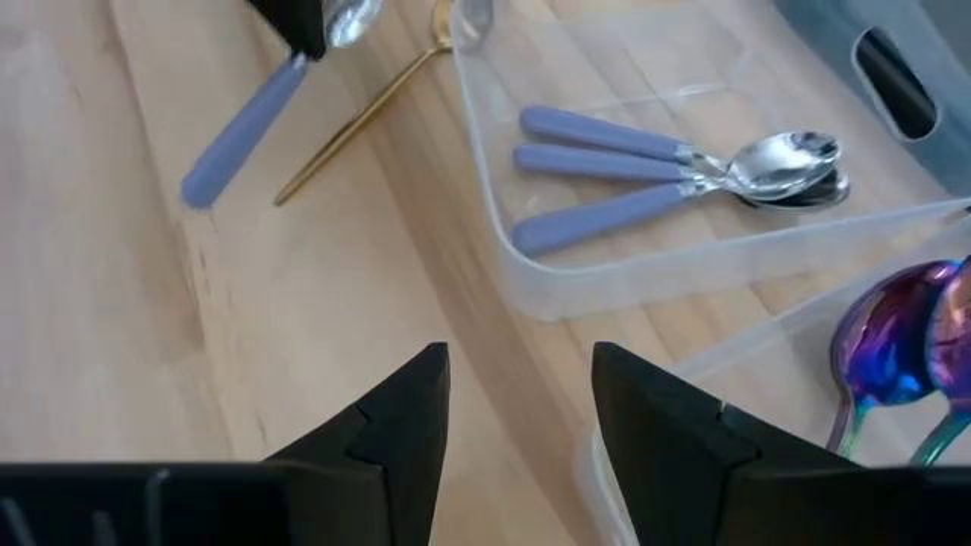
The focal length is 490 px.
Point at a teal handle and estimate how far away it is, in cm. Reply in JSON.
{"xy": [956, 422], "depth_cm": 18.0}
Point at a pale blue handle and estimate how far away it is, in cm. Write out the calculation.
Location: (548, 122)
Edge pixels: (521, 117), (690, 149)
Size in the image = sqrt((690 - 521)**2 + (149 - 117)**2) = 172 px
True size ~ 9.0 cm
Distance from the camera = focal length * true size / size in the image = 490 * 9.0 / 172 = 25.6 cm
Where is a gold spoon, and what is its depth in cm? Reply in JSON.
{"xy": [352, 128], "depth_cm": 27.4}
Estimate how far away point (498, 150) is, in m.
0.270
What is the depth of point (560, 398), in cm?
22.1
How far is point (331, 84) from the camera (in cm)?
28.7
